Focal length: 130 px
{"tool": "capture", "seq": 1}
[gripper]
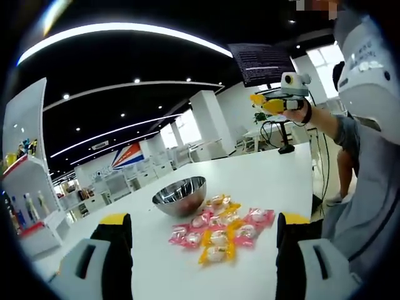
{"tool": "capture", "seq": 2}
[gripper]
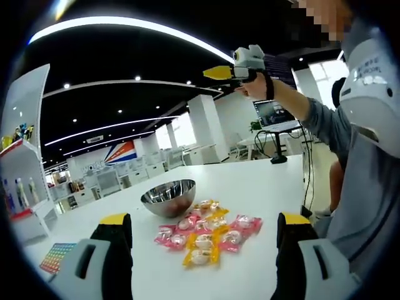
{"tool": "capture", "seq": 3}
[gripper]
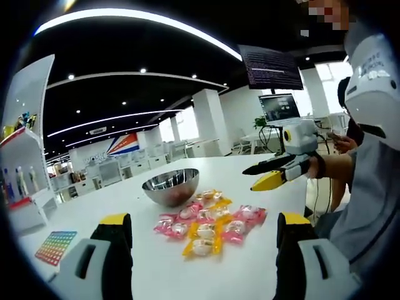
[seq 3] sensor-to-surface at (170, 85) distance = 3.84 metres
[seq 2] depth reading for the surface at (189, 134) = 5.67 metres
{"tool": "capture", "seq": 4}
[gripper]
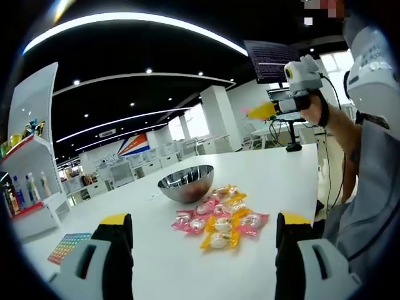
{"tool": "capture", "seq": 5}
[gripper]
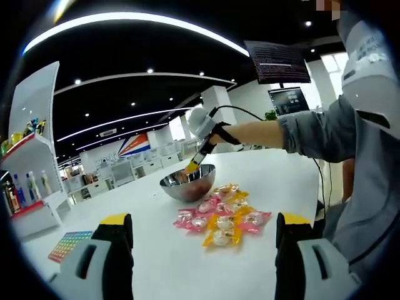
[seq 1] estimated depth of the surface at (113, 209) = 0.68 metres
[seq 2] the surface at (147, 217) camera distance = 0.42 metres
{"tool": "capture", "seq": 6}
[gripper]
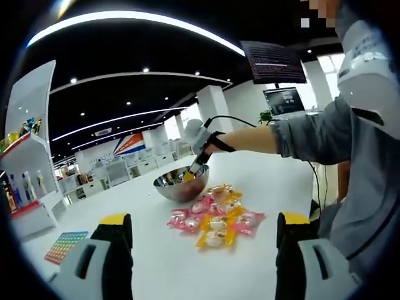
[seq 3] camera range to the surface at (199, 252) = 0.19 metres
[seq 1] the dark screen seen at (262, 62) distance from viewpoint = 0.75 metres
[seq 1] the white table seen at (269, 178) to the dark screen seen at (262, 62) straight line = 0.85 metres
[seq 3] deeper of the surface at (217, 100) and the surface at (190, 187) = The surface at (217, 100)
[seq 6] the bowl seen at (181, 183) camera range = 0.35 metres
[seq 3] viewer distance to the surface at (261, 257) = 0.15 metres
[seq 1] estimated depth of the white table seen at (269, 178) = 0.45 metres
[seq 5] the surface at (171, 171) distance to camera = 1.01 metres
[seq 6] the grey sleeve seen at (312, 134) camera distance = 0.24 metres
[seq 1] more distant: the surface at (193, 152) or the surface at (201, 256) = The surface at (193, 152)
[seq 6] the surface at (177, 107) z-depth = 5.64 metres
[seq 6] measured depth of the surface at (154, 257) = 0.19 metres
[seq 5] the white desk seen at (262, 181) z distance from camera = 0.42 metres
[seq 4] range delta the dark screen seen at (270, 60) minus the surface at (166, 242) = 0.46 metres
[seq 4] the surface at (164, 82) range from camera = 3.42 metres
